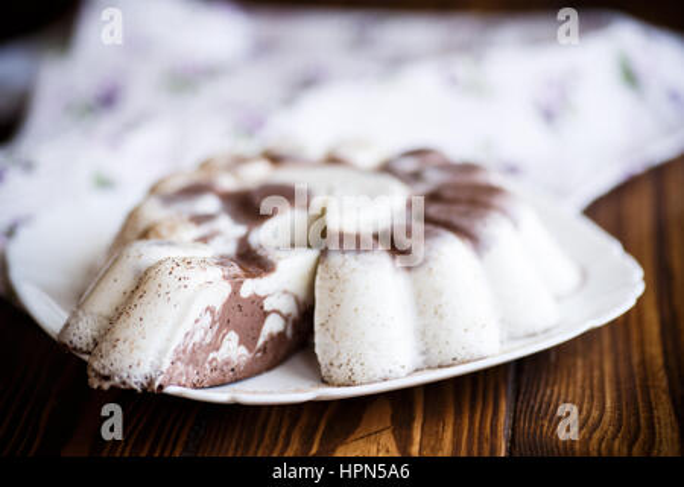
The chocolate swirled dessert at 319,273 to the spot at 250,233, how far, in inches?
1.6 inches
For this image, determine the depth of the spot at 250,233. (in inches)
20.6 inches
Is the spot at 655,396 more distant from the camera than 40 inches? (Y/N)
N
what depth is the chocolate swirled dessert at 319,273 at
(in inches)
19.7 inches
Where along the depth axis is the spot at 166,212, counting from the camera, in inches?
21.4 inches
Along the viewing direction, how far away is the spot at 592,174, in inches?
27.7 inches
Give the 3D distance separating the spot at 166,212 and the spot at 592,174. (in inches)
11.0 inches
